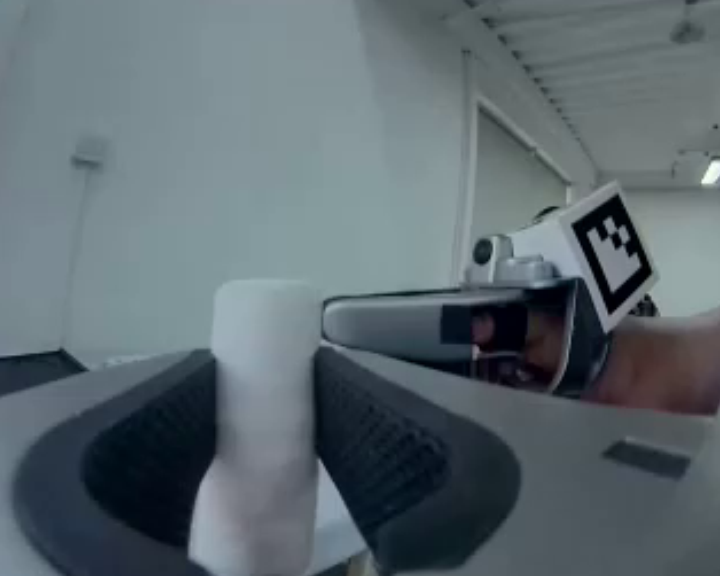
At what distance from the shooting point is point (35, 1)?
0.412m

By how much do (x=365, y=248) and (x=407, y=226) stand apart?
0.282 m

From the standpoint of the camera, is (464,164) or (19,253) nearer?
(19,253)

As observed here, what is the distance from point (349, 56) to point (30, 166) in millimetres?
1196

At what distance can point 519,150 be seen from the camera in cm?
270.3

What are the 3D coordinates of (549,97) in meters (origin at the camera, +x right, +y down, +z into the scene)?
(1.615, -1.396, 2.502)

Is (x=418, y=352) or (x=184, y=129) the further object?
(x=184, y=129)

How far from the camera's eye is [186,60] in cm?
76.1

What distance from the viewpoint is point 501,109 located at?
2278 millimetres

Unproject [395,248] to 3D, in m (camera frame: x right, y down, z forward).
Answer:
(0.161, -0.170, 1.592)

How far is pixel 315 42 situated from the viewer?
3.450 ft

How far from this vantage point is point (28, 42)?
44.6 centimetres

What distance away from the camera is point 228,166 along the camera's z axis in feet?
3.112

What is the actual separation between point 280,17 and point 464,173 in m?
1.298

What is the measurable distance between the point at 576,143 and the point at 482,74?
1913mm

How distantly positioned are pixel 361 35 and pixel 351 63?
150 mm

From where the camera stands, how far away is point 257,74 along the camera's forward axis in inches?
36.68

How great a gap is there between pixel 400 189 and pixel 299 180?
21.84 inches

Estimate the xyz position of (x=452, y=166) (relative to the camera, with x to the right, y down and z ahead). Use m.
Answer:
(0.517, -0.620, 1.817)

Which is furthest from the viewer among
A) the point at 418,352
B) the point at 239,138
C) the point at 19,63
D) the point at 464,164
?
the point at 464,164

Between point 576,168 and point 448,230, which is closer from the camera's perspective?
point 448,230

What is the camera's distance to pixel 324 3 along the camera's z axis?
103.6cm

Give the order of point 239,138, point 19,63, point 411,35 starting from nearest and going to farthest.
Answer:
point 19,63 < point 239,138 < point 411,35
